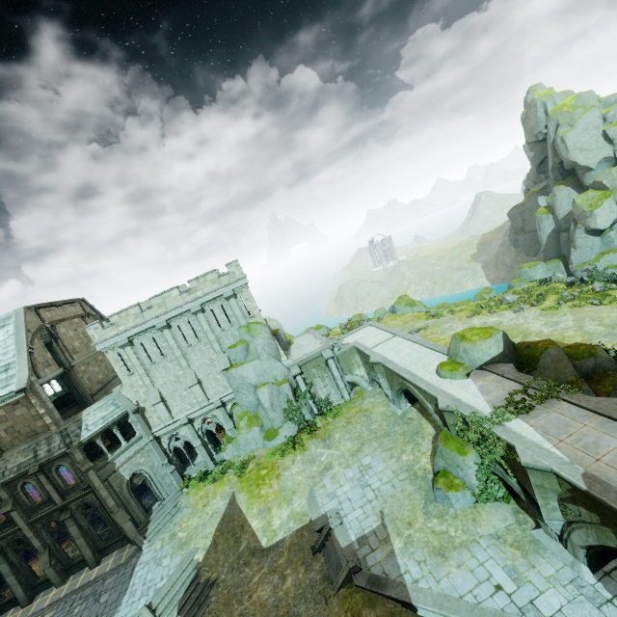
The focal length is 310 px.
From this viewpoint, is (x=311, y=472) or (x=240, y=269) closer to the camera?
(x=311, y=472)

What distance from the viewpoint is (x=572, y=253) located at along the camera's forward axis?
117ft

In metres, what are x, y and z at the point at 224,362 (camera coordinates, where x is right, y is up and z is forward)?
(-7.69, -4.97, 28.14)

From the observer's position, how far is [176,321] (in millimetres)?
27484

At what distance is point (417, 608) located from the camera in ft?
44.9

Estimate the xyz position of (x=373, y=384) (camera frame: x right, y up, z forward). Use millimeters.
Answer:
(6513, -7574, 30875)

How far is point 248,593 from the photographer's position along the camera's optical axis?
18062mm

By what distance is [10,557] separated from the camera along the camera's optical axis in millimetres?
22812

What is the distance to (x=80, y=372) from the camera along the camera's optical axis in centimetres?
2891

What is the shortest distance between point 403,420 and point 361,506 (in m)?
7.96

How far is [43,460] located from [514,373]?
32.2 m

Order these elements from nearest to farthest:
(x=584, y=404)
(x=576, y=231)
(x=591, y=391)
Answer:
(x=584, y=404), (x=591, y=391), (x=576, y=231)

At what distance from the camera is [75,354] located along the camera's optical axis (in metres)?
30.0

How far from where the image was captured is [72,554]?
2522cm

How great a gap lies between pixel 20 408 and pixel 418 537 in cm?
2860

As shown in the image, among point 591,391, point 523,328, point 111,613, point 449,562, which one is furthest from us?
point 523,328

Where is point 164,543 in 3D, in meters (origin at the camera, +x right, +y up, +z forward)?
(-10.90, -17.75, 23.33)

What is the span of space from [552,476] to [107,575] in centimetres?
2948

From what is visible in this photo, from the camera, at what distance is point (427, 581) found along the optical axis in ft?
46.0

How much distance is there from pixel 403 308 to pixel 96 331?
3925 centimetres

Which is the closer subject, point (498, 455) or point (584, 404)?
point (584, 404)

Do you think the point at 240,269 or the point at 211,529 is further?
the point at 240,269

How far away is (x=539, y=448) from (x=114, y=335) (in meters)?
29.4
